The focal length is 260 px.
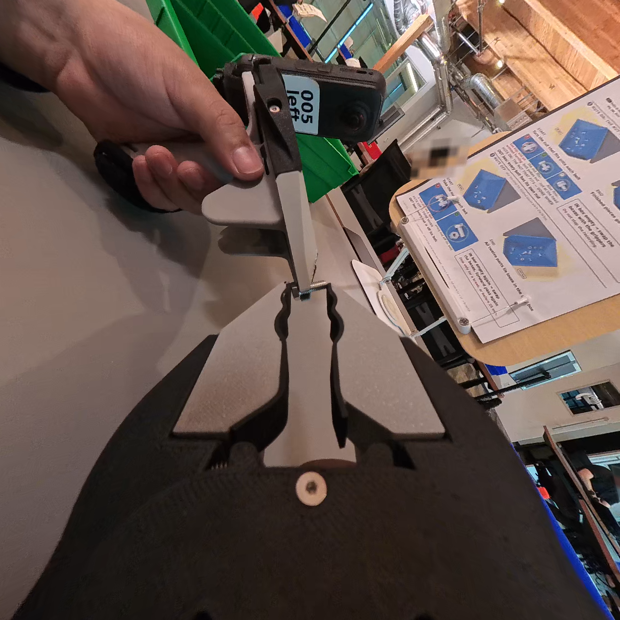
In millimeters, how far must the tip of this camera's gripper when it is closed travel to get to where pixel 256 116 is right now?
111

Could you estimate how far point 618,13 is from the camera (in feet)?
8.984

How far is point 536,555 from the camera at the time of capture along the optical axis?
0.147ft

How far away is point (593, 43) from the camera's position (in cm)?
286.3

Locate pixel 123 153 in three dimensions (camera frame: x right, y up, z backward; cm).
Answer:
(-11.6, 9.7, -16.1)

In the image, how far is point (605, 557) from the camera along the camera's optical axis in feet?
5.644

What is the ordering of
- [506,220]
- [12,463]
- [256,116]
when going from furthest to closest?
[506,220]
[256,116]
[12,463]

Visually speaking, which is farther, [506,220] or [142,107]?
[506,220]

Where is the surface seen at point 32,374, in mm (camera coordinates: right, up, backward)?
(-121, -28, -113)

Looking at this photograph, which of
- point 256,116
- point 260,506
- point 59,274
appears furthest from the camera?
point 256,116

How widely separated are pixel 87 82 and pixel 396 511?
236mm

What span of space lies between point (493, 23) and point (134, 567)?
6.951 metres

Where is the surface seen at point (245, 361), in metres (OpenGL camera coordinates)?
(-0.021, -0.016, -0.083)

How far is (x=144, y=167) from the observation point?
0.157 metres

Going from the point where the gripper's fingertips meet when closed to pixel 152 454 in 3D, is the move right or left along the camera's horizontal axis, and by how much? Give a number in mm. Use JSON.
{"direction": "left", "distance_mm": 35}

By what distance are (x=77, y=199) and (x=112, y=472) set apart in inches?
7.30

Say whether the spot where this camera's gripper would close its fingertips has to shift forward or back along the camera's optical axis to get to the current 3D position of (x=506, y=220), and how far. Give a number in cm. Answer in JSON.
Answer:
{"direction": "forward", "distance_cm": 24.5}

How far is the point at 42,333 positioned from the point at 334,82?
23.3 centimetres

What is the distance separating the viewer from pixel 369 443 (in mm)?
69

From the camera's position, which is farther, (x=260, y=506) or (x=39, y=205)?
(x=39, y=205)

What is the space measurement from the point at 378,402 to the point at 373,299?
459mm

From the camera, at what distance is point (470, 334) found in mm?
386

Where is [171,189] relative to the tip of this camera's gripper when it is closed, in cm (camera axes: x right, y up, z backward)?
(-8.8, 6.3, -1.3)

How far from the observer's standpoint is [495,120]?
15.679 ft

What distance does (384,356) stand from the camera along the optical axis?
86mm

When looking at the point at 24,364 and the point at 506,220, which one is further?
the point at 506,220

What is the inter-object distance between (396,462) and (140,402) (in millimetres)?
68
